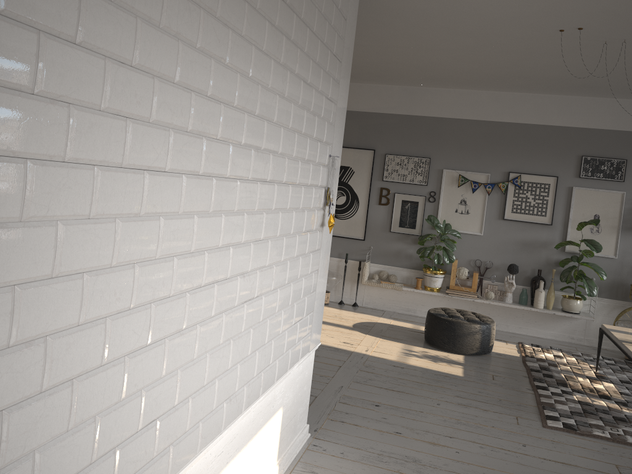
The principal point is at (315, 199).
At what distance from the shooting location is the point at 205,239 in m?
1.74

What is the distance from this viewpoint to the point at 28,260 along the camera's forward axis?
3.43 ft

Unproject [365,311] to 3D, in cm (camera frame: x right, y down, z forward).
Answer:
(63, 145, 706)

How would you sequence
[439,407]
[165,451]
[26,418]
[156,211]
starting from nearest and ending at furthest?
1. [26,418]
2. [156,211]
3. [165,451]
4. [439,407]

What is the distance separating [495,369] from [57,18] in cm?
514

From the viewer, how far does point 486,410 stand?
417cm

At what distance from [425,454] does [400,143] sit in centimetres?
458

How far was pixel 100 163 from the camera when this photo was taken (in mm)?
1224

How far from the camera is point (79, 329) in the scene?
1218 millimetres

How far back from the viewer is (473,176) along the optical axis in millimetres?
6995

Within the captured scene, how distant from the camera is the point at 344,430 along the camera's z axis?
140 inches

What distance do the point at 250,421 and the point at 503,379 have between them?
330 cm

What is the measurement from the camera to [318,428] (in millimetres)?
3527

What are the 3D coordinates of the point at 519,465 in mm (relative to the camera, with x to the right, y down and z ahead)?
(1247, 1626, 3339)

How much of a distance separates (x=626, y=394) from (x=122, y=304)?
16.4ft

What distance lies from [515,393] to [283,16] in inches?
152

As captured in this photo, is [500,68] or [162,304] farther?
[500,68]

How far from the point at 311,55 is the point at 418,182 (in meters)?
4.84

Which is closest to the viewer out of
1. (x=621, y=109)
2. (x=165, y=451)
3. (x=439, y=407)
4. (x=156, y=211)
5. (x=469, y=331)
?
(x=156, y=211)

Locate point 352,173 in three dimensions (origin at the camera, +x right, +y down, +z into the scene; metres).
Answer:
(0.50, -0.36, 7.43)

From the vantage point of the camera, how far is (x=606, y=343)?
6568mm

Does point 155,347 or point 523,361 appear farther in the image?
point 523,361

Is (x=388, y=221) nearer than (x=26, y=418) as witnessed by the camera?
No
